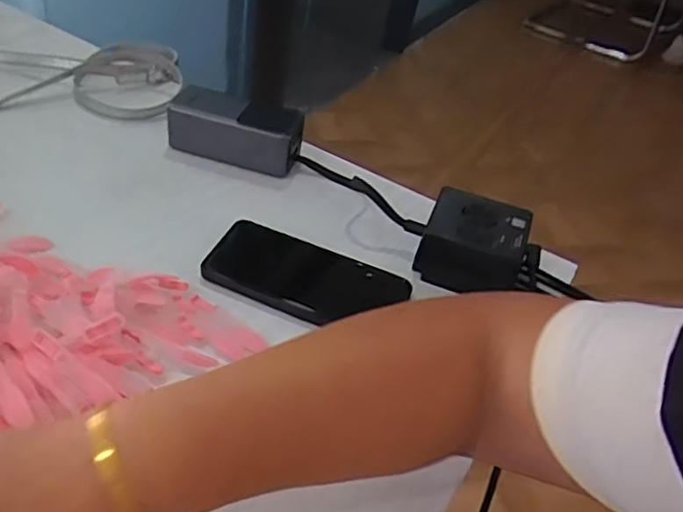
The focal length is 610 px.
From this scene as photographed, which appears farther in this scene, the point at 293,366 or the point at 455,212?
the point at 455,212

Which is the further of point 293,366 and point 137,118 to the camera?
point 137,118

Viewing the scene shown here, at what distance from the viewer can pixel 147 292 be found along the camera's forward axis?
446 millimetres

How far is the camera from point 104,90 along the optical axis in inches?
26.12

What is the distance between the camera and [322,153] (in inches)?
24.87

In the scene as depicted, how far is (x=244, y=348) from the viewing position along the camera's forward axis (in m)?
0.433

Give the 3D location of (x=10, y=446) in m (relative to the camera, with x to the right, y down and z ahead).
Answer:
(-0.139, 0.080, 0.242)

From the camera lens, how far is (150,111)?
649 mm

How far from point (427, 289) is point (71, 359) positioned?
0.289 m

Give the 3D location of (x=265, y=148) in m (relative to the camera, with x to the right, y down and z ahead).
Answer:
(-0.075, -0.104, 0.589)

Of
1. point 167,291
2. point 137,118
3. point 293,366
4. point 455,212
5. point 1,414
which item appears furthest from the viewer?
point 137,118

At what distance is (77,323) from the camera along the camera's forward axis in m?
0.405

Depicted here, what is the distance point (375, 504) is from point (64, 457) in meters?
0.196

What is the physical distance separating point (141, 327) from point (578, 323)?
0.282 meters

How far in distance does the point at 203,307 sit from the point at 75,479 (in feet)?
0.697

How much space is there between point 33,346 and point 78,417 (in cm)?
5.8

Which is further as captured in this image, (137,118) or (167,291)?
(137,118)

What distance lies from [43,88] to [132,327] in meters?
0.385

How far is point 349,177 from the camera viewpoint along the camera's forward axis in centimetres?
62.1

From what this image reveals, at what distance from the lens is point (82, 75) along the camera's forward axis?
666 mm

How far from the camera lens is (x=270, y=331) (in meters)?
0.451

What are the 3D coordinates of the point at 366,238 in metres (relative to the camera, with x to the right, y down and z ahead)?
(0.020, -0.016, 0.560)

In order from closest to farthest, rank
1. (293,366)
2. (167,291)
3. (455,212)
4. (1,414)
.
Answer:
(293,366), (1,414), (167,291), (455,212)
